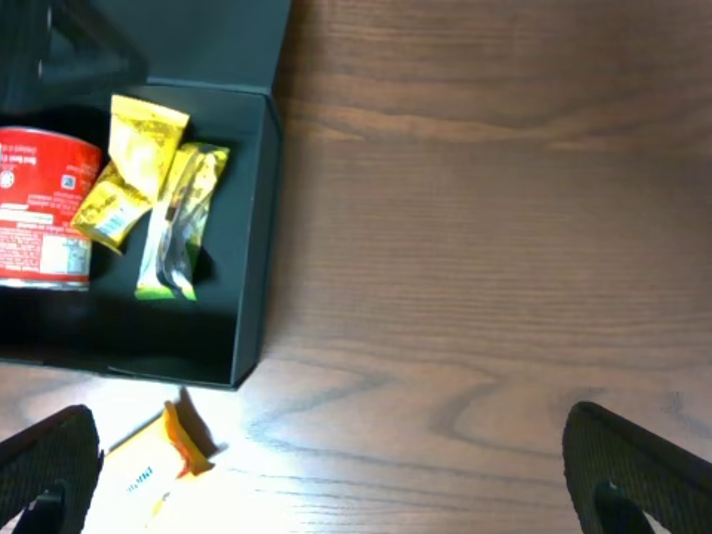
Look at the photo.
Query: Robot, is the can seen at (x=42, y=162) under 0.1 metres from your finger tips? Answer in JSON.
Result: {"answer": false}
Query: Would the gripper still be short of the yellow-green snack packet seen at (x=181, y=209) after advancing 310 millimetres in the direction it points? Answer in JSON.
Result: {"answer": false}
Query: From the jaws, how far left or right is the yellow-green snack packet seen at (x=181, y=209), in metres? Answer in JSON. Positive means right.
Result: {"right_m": -0.099}
